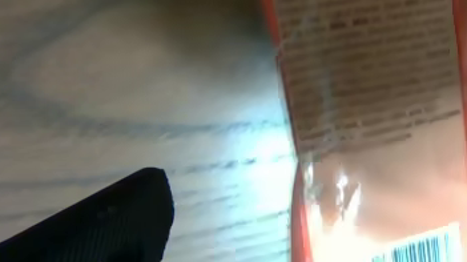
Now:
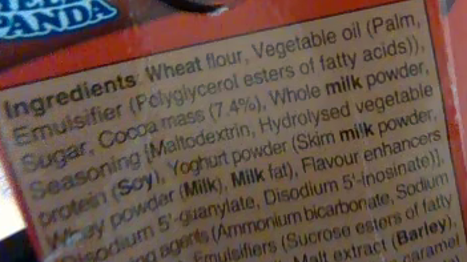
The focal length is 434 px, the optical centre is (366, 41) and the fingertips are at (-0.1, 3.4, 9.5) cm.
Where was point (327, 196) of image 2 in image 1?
[397, 32]
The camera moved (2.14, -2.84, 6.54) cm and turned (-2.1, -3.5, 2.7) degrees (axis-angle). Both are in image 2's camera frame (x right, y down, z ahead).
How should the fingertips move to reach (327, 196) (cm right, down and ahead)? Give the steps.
Same point in image 1: (397, 32)
Lens distortion: small
Corrected for the turn = (397, 32) rotated by (2.1, 3.5, -2.7) degrees = (423, 14)
Shift in y = 14 - 196 = -182 px
Pixels from centre = 14 - 41 = -27 px
Depth = (focal length × move down - pixels from centre × move ahead) / shift = (434 × (-2.84) - (-27) × 6.54) / (-182) = (-1232.56 - (-176.58)) / (-182) = -1055.98 / (-182) = 5.8 cm
Right of the camera = (x - centre x) × depth / focal length = (327 - 366) × 5.8 / 434 = -0.5 cm
Down from the camera = (y - centre y) × depth / focal length = (196 - 41) × 5.8 / 434 = 2.1 cm
Offset = (right, down, depth) - fingertips = (-0.5, 2.1, 5.8) - (-0.1, 3.4, 9.5) = (-0.4, -1.3, -3.7) cm
If I closed now, would that point be between the fingertips? no
